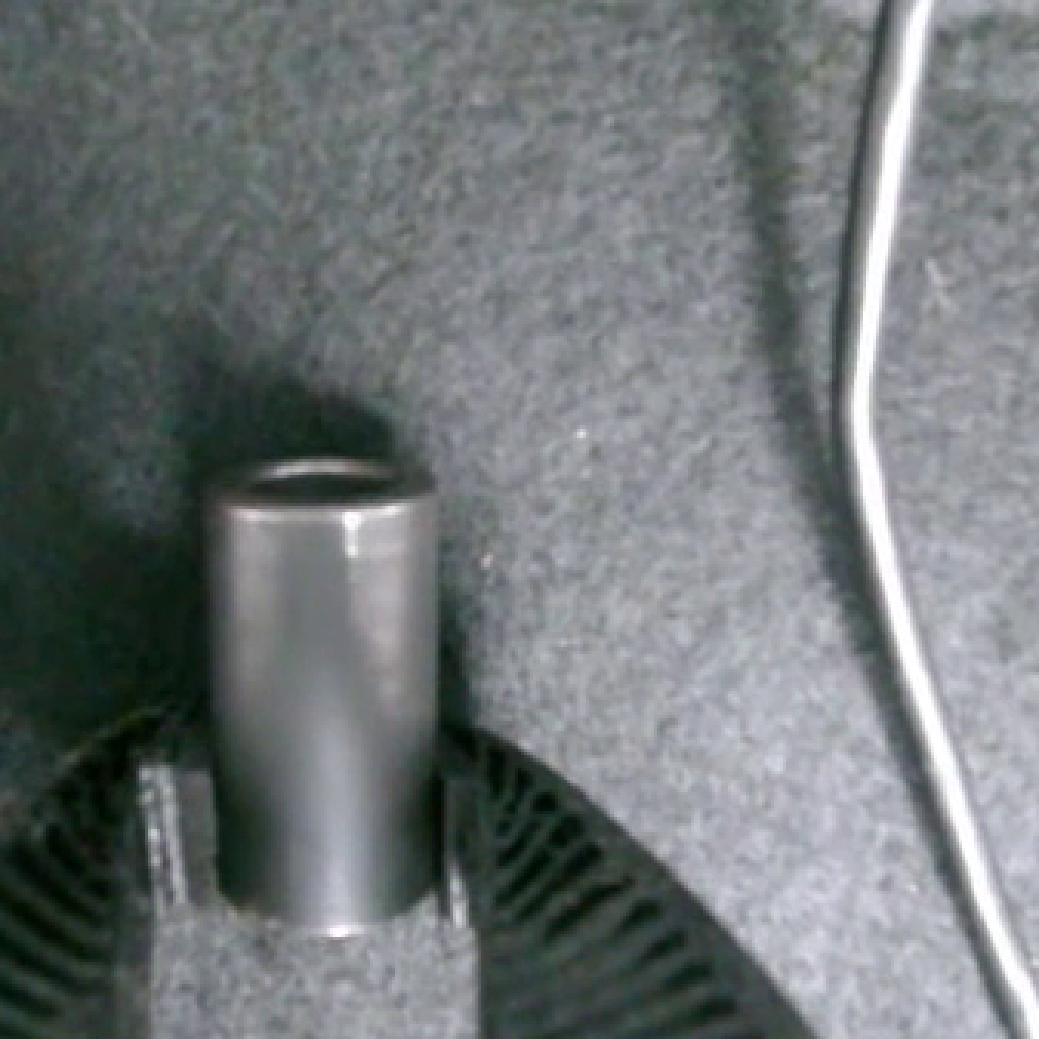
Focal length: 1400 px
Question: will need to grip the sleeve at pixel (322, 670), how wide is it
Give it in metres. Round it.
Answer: 0.02m

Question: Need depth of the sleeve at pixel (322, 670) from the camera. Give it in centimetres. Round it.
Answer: 11cm

